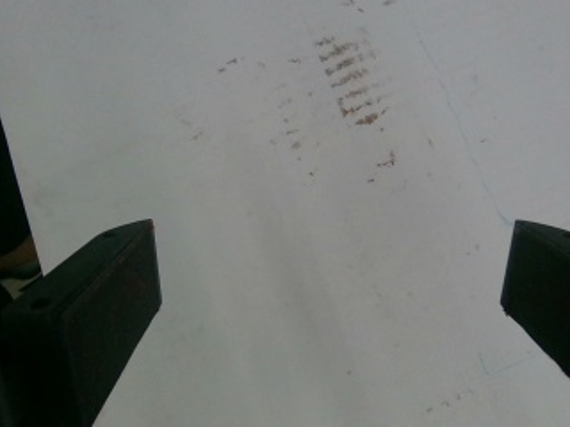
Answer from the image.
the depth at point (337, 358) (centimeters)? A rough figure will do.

About 25 cm

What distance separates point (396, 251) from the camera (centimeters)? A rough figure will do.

About 26 cm

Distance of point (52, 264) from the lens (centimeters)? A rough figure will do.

About 26 cm

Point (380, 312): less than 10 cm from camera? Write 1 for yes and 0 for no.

0

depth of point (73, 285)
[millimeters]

About 65 mm

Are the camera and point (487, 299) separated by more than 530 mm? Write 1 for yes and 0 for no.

0

